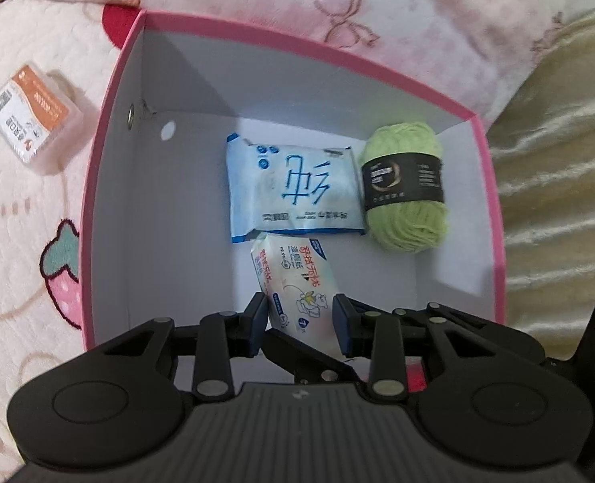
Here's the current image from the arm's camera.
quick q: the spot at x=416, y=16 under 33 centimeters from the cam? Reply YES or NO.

YES.

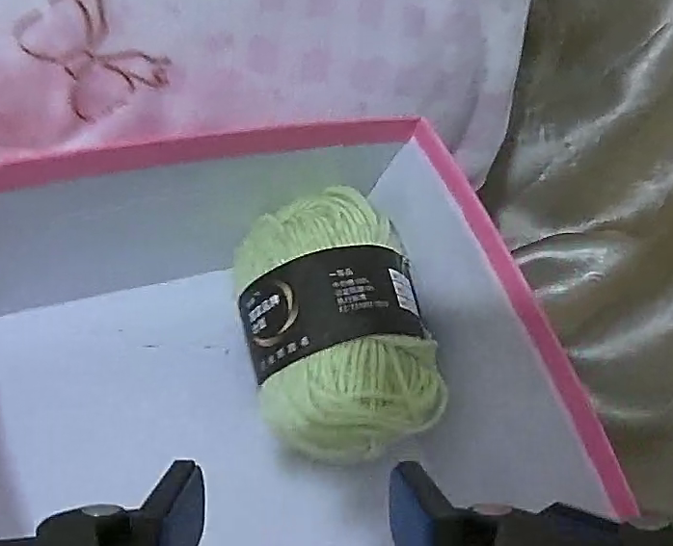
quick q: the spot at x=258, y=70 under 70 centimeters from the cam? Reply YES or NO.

YES.

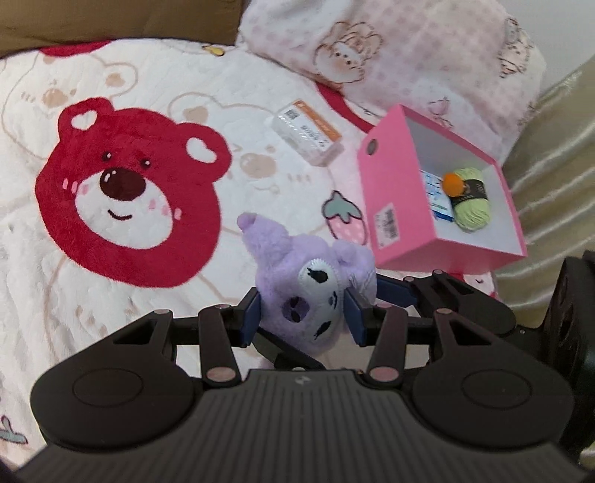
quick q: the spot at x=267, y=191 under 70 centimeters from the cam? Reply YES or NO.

YES.

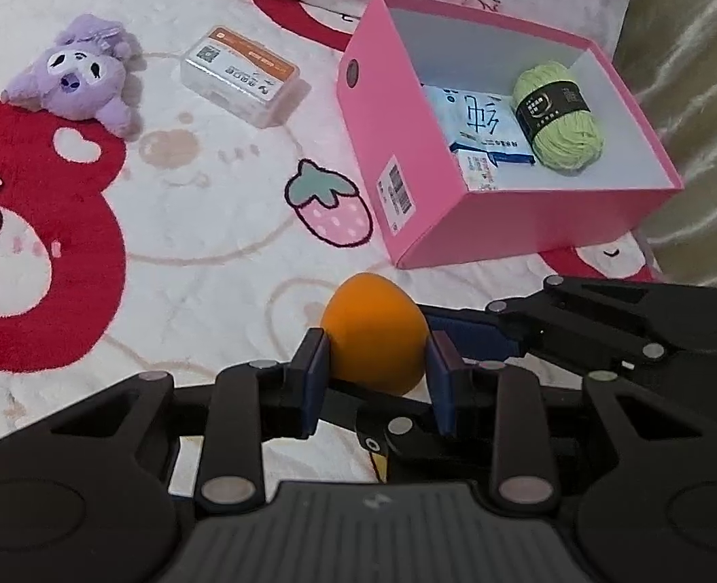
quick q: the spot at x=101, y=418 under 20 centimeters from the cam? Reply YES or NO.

YES.

